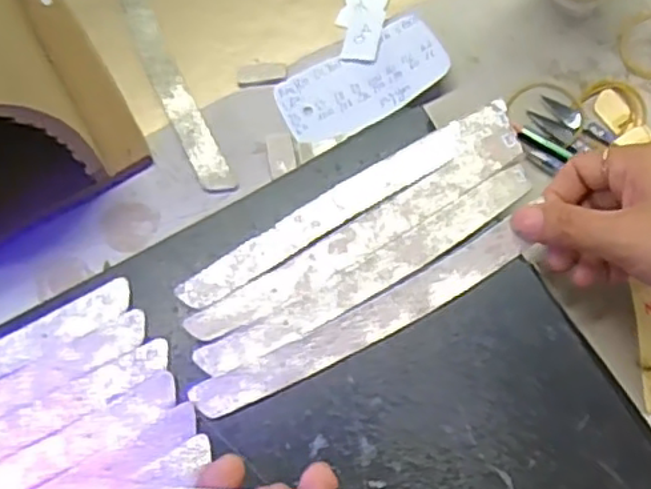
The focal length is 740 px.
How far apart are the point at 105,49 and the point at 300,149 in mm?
144

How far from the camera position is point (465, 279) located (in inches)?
14.23

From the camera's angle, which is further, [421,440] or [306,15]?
[306,15]

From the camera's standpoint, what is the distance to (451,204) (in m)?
0.374

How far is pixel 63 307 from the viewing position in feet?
1.224

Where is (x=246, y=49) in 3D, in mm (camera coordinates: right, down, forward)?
(-49, -121, 465)

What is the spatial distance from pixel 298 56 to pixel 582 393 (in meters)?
0.259

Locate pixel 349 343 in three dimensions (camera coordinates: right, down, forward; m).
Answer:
(0.012, 0.047, 0.357)

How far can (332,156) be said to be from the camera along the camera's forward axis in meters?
0.392

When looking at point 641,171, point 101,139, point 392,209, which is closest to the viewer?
point 641,171

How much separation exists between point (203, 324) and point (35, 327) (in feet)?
0.272

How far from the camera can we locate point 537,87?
17.35 inches

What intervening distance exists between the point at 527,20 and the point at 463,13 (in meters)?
0.039

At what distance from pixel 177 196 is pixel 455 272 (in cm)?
17.4

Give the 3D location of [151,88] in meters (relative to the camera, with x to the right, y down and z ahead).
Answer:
(-0.107, -0.096, 0.460)

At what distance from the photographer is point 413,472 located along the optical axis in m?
0.338

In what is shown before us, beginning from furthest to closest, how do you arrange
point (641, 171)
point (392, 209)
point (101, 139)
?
1. point (101, 139)
2. point (392, 209)
3. point (641, 171)

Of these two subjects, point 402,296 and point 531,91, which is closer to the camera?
point 402,296

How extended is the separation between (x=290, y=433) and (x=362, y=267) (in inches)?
3.42

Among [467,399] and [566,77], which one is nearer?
[467,399]

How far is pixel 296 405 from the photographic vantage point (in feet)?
1.153

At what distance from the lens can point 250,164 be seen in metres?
0.439

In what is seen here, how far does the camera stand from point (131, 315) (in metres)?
0.371
